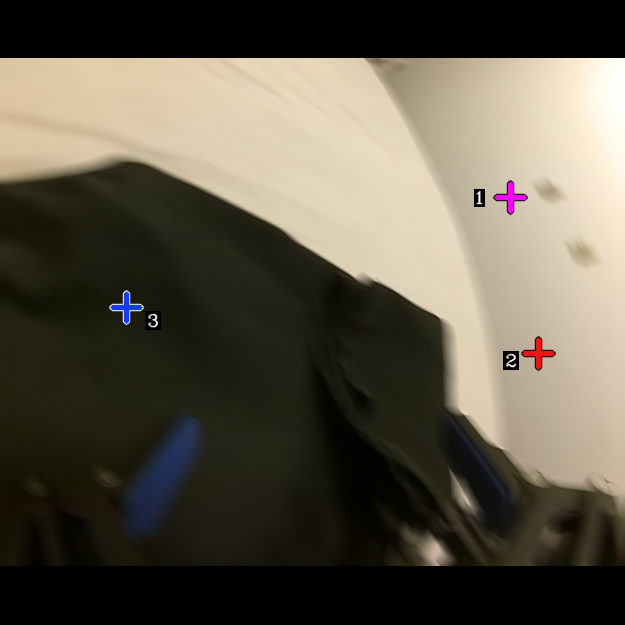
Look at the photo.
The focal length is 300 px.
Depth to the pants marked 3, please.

0.114 meters.

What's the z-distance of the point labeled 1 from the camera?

1.308 meters.

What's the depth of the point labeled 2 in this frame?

1.126 meters.

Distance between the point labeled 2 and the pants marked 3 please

1.557 meters.

